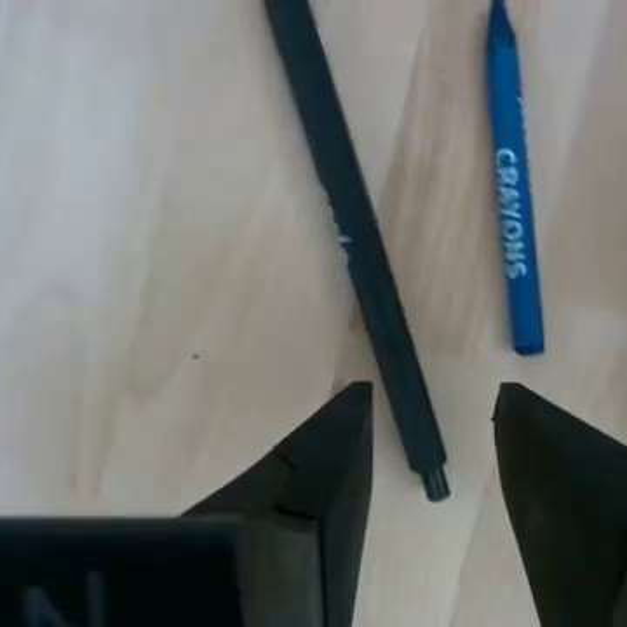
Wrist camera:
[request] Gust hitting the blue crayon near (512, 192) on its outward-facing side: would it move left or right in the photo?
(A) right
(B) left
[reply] B
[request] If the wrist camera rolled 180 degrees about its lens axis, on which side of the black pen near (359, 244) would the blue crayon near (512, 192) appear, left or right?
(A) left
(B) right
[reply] A
